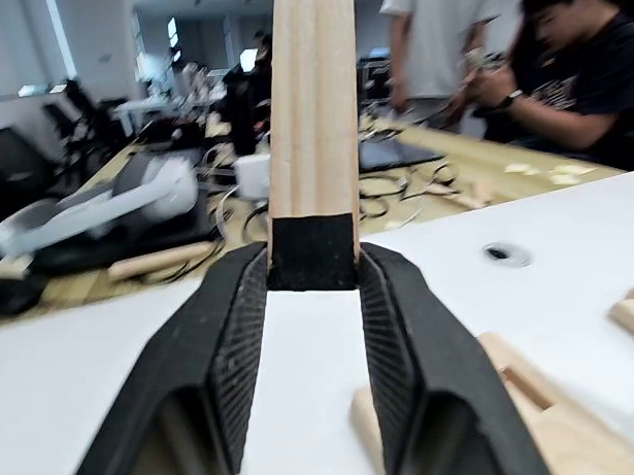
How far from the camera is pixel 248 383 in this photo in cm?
7.0

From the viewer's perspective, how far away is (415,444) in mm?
56

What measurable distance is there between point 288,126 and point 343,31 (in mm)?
42

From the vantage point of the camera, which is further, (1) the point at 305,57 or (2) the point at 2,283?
(2) the point at 2,283

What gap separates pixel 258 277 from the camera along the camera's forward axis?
85mm

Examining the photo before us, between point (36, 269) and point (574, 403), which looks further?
point (36, 269)

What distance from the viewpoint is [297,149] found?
11.1 centimetres

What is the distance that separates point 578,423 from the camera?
0.20 meters

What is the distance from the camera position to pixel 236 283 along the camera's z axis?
72mm

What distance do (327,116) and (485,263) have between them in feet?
1.24

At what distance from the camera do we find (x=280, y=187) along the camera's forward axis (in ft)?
0.35

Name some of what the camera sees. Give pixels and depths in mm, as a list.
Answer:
- wooden bar [313, 110]: 113 mm

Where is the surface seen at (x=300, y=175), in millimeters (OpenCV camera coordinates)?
(-6, -21, 108)

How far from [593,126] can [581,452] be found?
3.702 feet

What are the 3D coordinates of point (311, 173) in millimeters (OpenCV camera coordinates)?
(-2, -22, 108)

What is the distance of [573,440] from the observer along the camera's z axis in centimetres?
19.4

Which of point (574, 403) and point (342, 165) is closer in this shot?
point (342, 165)

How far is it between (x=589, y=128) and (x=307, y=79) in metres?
1.22
